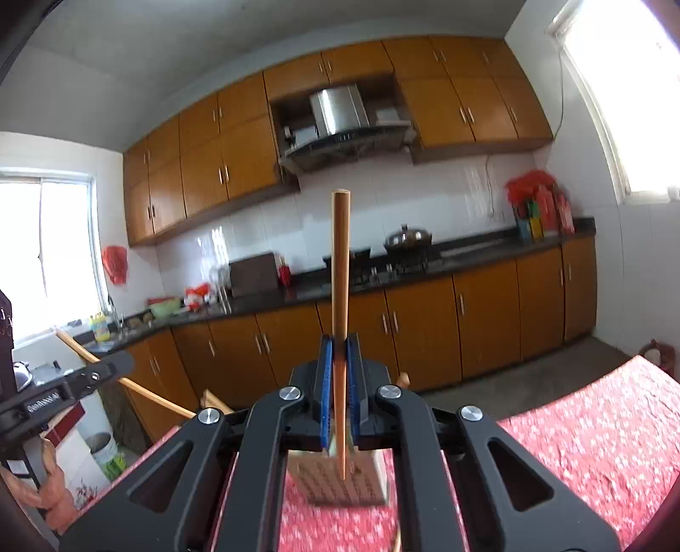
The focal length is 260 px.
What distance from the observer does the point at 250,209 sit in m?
2.059

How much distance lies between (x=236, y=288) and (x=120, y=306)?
111.5 cm

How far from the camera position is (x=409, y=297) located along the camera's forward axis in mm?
1389

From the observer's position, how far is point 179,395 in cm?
154.9

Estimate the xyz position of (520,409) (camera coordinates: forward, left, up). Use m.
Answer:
(1.016, -0.967, -0.715)

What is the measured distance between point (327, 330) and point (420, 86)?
5.642 feet

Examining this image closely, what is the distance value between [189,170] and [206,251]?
2.517 feet

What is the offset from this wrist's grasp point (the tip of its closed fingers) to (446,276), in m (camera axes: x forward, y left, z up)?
(1.218, -0.579, 0.033)

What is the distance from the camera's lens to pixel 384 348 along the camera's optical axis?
1.449m

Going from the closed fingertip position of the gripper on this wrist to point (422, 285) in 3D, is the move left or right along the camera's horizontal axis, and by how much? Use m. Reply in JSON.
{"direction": "right", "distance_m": 0.448}

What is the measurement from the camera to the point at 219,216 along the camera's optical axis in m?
2.018

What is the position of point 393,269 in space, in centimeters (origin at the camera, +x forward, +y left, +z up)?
(153.5, -32.1, 3.9)

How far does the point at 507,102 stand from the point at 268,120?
1742 mm

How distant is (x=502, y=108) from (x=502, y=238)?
1017 millimetres

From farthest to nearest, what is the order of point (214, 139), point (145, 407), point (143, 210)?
point (143, 210) > point (214, 139) > point (145, 407)

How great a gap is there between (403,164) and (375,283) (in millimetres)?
1031

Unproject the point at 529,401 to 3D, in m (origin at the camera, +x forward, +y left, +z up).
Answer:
(1.042, -1.046, -0.693)

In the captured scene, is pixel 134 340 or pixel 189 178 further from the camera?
pixel 189 178

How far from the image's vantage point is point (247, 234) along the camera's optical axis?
2.089 meters

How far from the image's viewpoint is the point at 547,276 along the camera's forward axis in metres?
1.243

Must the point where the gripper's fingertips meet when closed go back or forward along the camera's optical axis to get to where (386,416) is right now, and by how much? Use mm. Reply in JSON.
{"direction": "back", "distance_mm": 59}

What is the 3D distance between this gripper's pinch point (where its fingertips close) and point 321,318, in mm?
1358

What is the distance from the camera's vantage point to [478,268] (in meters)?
1.313

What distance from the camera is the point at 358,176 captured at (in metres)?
1.904

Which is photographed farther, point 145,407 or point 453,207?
point 453,207

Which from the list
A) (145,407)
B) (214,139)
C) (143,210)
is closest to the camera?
(145,407)

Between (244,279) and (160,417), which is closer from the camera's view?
(160,417)
